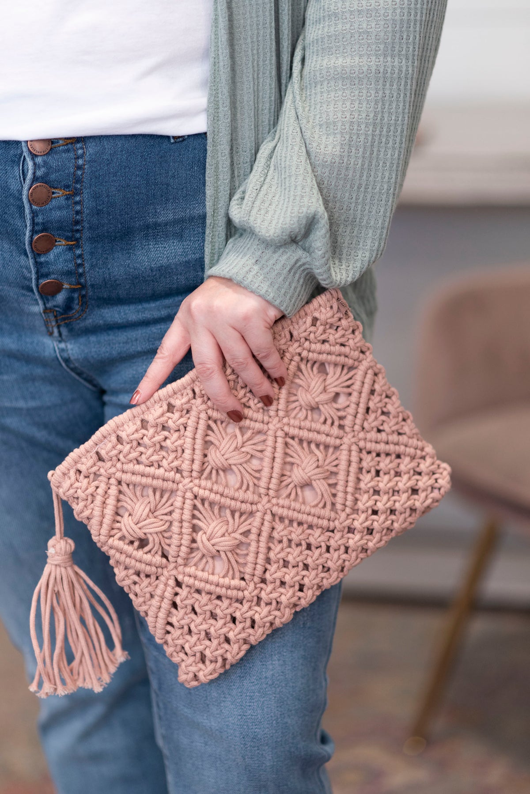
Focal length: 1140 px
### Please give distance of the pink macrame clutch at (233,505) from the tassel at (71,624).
7.8 in

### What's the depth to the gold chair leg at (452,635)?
65.5 in

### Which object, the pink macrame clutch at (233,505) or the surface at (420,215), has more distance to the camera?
the surface at (420,215)

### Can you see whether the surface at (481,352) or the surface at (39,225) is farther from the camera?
the surface at (481,352)

